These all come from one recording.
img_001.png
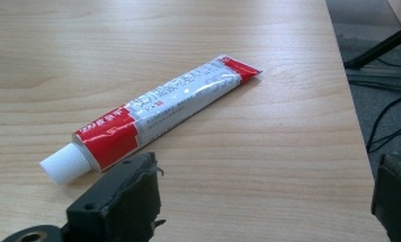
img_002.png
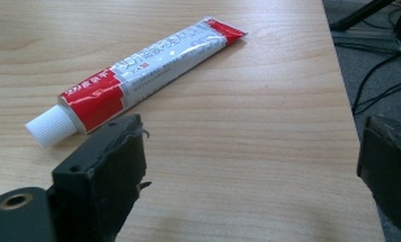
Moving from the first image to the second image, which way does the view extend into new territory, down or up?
down
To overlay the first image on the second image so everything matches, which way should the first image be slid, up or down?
up
